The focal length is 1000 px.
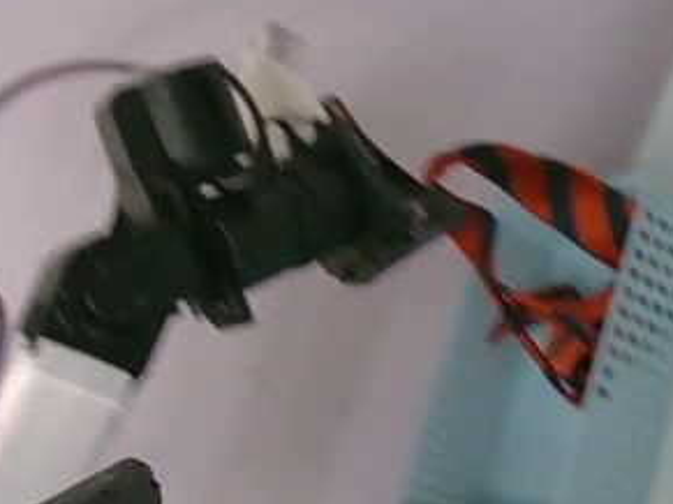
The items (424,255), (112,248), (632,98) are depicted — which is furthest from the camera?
(632,98)

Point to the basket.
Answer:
[579,431]

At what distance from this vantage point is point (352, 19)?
0.847 metres

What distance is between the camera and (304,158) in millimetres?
592

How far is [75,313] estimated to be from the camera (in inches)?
19.09

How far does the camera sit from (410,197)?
2.054 ft

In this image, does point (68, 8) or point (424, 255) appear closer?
point (68, 8)

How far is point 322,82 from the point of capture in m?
0.842

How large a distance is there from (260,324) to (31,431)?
377 mm

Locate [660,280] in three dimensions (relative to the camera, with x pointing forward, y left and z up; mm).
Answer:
(711, -237, -21)

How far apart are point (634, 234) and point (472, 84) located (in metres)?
0.256

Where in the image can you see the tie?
(590,216)

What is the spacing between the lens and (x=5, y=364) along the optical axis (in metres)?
0.772

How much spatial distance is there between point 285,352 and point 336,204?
0.305 metres

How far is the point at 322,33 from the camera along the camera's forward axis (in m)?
0.838

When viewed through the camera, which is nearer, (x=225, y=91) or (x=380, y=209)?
(x=225, y=91)

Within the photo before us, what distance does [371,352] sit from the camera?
0.887m

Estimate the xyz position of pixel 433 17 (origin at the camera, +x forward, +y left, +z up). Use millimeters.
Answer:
(875, -86, 199)

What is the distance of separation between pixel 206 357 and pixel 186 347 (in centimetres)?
1.9
